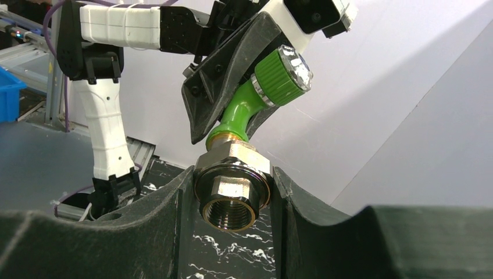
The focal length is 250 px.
Measure the width of the silver hex fitting from the image. A rough figure will do.
4cm.
Compute the depth of the silver hex fitting in camera coordinates. A rough figure will do.
12cm.
